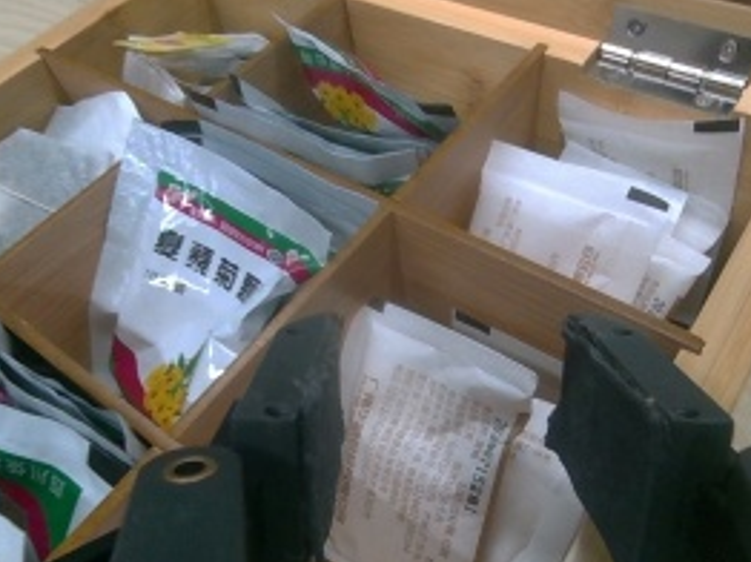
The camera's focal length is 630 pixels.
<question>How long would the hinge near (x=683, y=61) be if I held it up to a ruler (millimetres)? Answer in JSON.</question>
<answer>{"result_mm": 37}</answer>
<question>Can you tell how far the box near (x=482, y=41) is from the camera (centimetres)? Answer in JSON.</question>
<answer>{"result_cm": 17.9}</answer>
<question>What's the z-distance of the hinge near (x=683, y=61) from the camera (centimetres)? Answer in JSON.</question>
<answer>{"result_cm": 16.1}</answer>
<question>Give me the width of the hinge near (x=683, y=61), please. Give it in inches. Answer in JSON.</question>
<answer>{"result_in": 0.8}</answer>
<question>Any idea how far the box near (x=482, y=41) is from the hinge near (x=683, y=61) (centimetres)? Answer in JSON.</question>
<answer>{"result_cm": 5.4}</answer>
